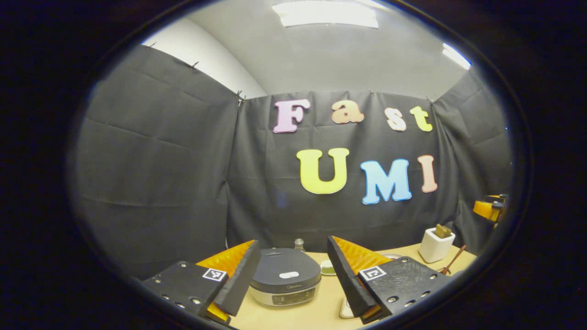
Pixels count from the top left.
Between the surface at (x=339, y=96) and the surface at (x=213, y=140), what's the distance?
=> Around 43.3 in.
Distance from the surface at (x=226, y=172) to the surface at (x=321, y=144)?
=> Around 29.4 in.
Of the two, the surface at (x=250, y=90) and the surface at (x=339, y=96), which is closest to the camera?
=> The surface at (x=339, y=96).
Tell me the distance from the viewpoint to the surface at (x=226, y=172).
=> Around 41.5 in.
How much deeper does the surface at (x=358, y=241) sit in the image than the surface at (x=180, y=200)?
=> Around 4.9 in.
